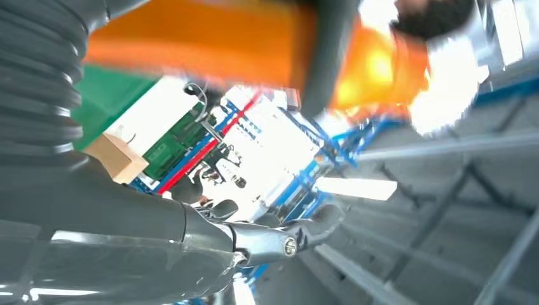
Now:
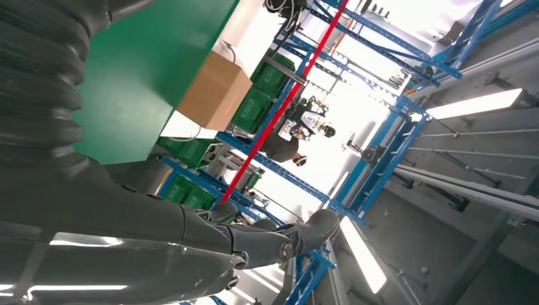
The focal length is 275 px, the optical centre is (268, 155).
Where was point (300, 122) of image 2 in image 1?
[214, 168]
